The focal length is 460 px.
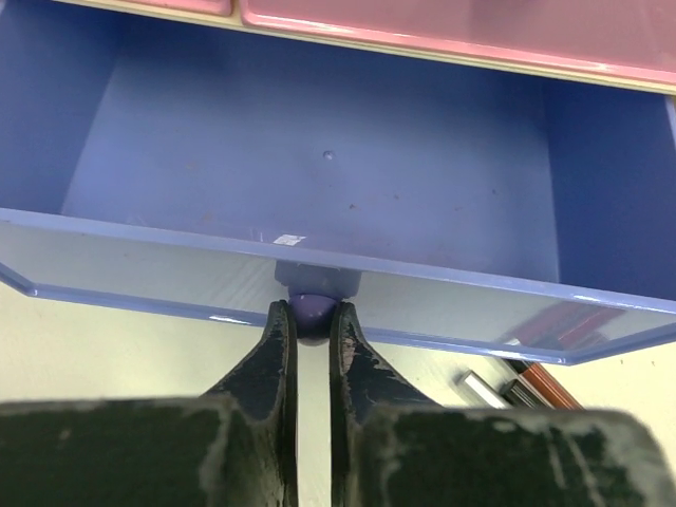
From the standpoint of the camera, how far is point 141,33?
227 millimetres

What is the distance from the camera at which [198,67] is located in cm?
22.5

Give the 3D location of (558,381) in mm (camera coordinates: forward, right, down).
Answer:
(265, 127, 74)

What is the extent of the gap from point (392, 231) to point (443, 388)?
113mm

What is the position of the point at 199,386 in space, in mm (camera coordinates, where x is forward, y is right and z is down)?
(247, -76, 73)

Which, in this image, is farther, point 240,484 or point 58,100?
point 58,100

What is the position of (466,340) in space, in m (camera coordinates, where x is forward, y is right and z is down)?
(0.176, 0.049, 0.033)

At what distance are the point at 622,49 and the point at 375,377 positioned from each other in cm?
12.9

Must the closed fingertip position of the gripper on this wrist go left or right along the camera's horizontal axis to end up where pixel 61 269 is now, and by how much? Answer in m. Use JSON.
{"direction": "left", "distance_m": 0.086}

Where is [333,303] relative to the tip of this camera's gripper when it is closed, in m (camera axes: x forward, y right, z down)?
(-0.011, 0.005, -0.004)

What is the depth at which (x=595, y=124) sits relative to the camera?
19.4cm

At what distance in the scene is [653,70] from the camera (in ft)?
0.482

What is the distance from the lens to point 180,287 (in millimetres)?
152

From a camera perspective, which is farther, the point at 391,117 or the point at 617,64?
the point at 391,117

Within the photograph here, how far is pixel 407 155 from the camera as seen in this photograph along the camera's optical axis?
218mm

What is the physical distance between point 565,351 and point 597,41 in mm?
109

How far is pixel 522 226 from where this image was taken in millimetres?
210

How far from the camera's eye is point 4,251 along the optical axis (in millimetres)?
138

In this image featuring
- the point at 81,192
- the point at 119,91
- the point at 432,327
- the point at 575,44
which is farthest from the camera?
the point at 119,91

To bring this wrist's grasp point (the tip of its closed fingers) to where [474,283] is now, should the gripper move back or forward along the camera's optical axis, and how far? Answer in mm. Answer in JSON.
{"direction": "back", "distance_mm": 24}

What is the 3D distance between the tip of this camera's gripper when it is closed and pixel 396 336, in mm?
43

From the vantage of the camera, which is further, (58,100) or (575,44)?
(58,100)

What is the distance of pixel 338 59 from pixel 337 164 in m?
0.063

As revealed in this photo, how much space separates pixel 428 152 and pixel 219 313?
0.404 ft

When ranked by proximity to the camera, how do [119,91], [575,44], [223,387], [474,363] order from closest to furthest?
[223,387]
[575,44]
[119,91]
[474,363]

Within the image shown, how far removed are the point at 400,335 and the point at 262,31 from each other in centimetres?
11.8

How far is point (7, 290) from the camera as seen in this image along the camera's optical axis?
0.253 metres
